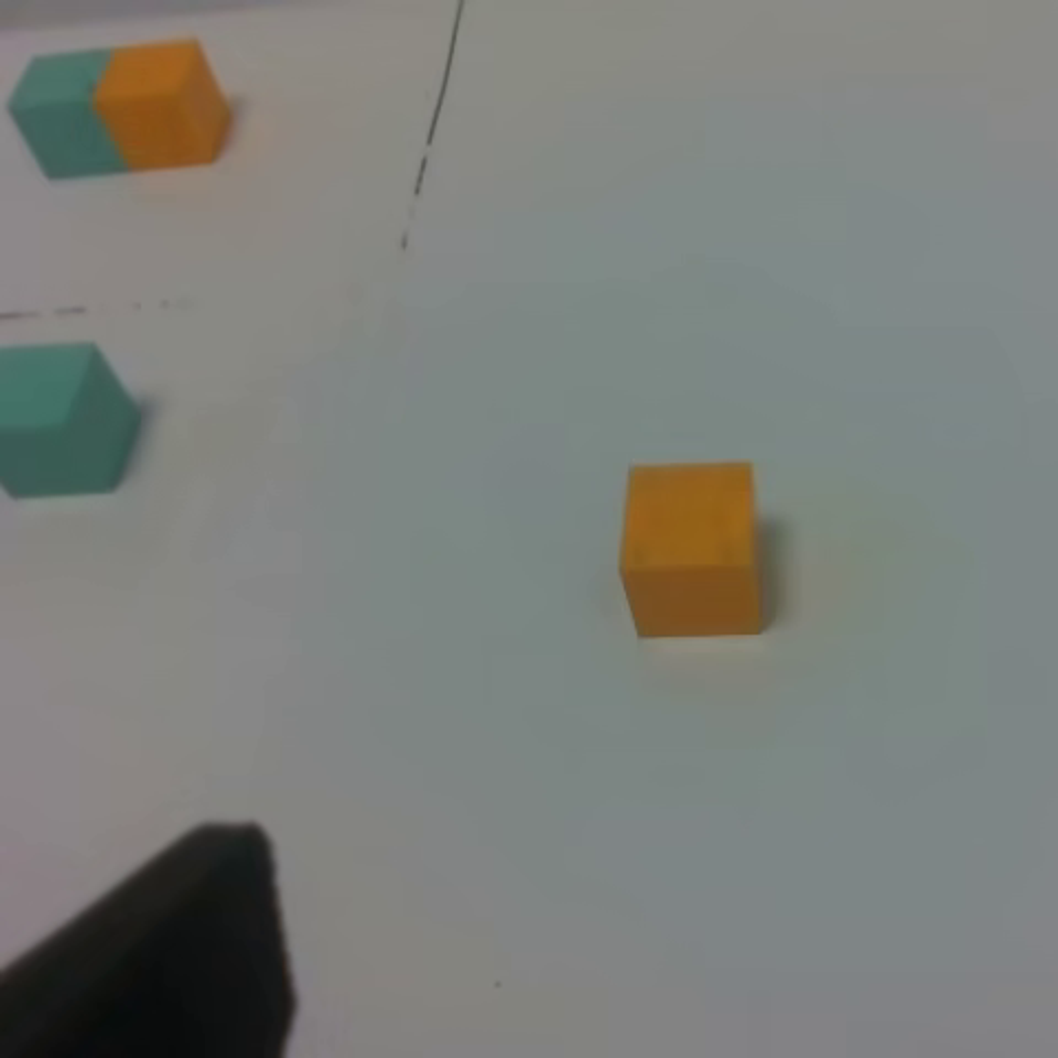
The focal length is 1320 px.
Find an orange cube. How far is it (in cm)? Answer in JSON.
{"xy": [695, 549], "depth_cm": 40.4}
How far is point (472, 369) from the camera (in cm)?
52.5
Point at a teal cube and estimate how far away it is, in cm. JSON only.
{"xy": [65, 417], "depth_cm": 46.4}
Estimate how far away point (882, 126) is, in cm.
60.2
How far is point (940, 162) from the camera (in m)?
0.581
